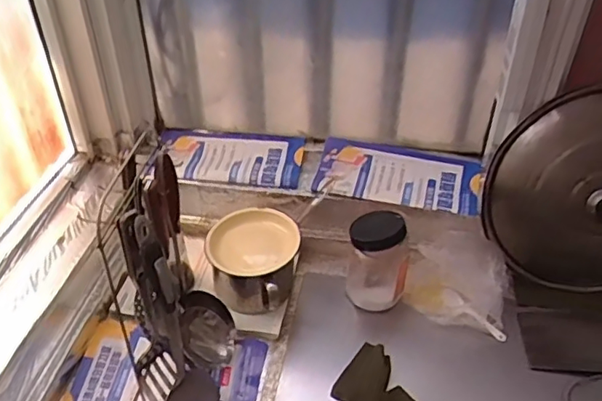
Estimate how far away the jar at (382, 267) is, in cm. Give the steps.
Edges: (381, 210), (375, 312)
Actual span ≈ 16.5 cm
Span in pixels = √((381 − 375)² + (312 − 210)²) = 102 px
Focal length ≈ 570 px
Distance from the camera = focal length × actual span / span in pixels = 570 × 16.5 / 102 = 92.2 cm
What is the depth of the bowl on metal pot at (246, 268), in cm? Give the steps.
Edges: (252, 207), (252, 315)
Actual span ≈ 17.6 cm
Span in pixels = 315 − 207 = 108 px
Distance from the camera = focal length × actual span / span in pixels = 570 × 17.6 / 108 = 92.9 cm
